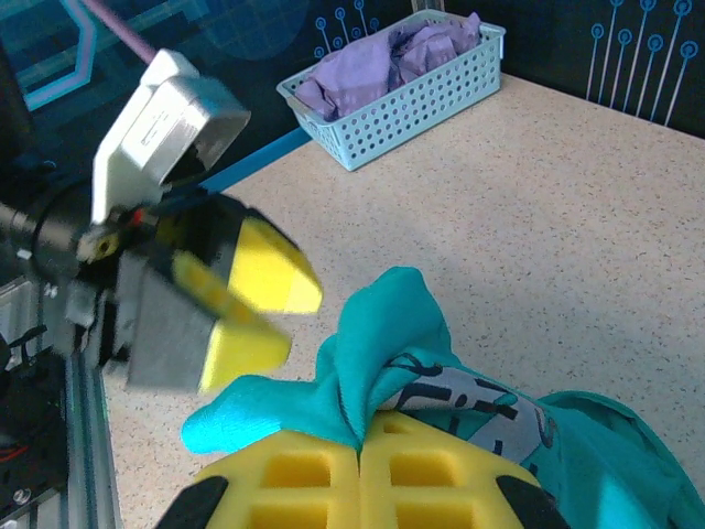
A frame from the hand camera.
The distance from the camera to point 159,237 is 7.8 in.
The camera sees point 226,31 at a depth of 24.9 in.
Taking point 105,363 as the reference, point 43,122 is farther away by 15.7 in.
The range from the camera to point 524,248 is 17.5 in.
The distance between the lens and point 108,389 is 18.6 in.
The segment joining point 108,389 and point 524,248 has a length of 18.7 in.
